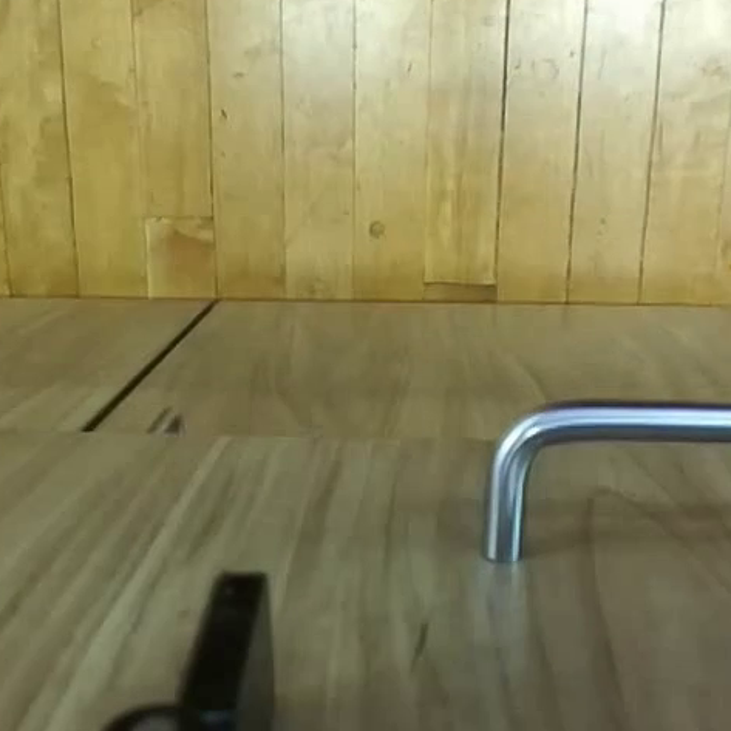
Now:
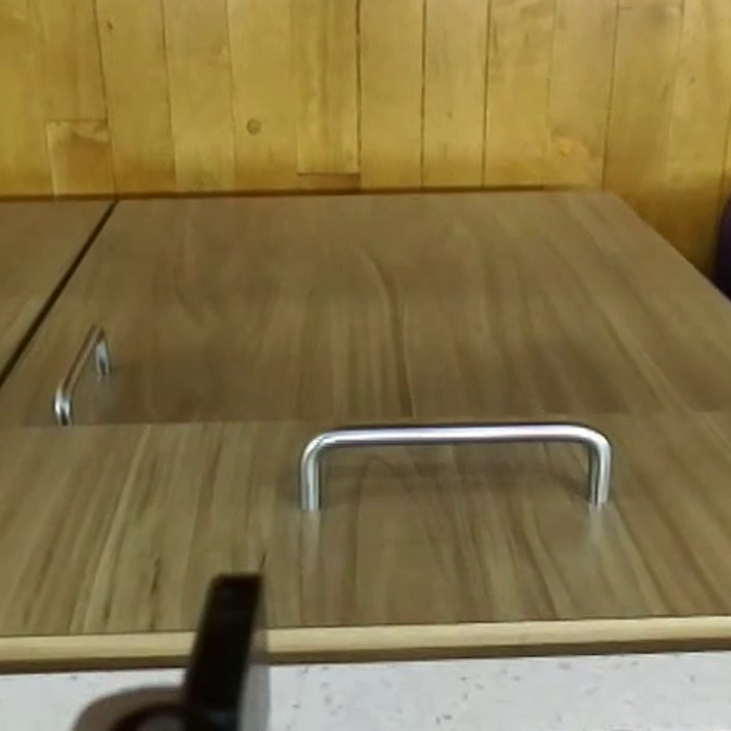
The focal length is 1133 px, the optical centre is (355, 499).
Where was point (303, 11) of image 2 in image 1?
[441, 102]
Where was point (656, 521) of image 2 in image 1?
out of view
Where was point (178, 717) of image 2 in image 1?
on the gripper
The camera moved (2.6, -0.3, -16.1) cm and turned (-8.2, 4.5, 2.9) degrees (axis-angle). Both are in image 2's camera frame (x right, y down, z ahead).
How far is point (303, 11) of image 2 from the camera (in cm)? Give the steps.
Match in image 1: (441, 102)
Lens distortion: small
Corrected for the turn = (441, 102) rotated by (8.2, -4.5, -2.9) degrees = (329, -92)
Shift in y = -92 - 11 = -103 px
Pixels from centre = -92 - 499 = -591 px
Depth = (focal length * move down - pixels from centre * move ahead) / shift = (1133 * (-0.3) - (-591) * (-16.1)) / (-103) = (-339.9 - 9515.1) / (-103) = -9855 / (-103) = 95.7 cm
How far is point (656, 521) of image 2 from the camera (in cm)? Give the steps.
Match in image 1: out of view, so can't triangulate
Depth ≈ 39.1 cm
